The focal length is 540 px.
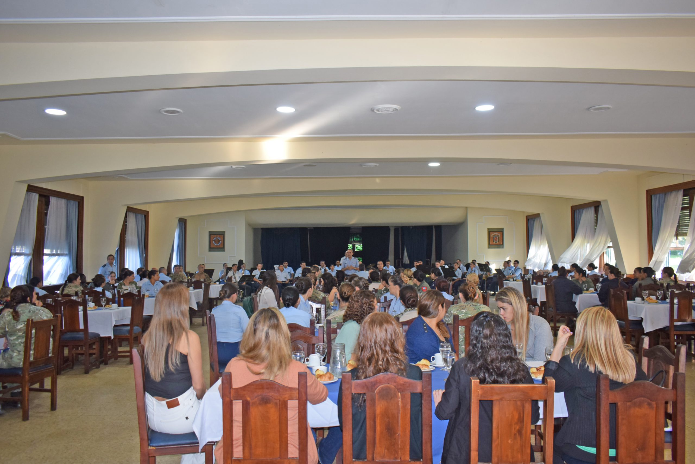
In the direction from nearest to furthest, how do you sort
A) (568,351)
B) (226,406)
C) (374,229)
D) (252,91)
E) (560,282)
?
(226,406), (568,351), (252,91), (560,282), (374,229)

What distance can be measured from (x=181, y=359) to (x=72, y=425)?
2.25m

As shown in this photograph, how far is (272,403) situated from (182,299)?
1158mm

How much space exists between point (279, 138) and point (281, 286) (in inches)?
199

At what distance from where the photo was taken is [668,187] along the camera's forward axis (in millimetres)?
10406

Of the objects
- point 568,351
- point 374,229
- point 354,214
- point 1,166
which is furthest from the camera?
point 374,229

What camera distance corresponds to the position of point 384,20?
11.7 ft

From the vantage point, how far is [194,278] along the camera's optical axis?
13.6m

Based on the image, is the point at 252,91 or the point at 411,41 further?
the point at 252,91

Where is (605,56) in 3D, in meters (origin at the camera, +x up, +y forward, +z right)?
(1.28, 3.92, 1.88)

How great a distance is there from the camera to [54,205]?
33.0 ft

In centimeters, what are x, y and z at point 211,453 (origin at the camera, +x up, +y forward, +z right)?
(-125, 304, -77)

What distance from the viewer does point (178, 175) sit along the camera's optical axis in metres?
10.7

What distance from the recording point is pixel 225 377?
7.70 feet

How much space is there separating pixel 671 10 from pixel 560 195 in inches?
333

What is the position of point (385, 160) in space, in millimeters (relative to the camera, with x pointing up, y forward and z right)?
(1031, 7805, 545)

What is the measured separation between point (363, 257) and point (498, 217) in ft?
21.9

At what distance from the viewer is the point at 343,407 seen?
235 centimetres

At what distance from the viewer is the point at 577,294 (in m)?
9.06

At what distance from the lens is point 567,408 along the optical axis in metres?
2.78

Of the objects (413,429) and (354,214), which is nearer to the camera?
(413,429)

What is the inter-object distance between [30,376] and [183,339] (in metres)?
2.50

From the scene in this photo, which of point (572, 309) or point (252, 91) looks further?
point (572, 309)
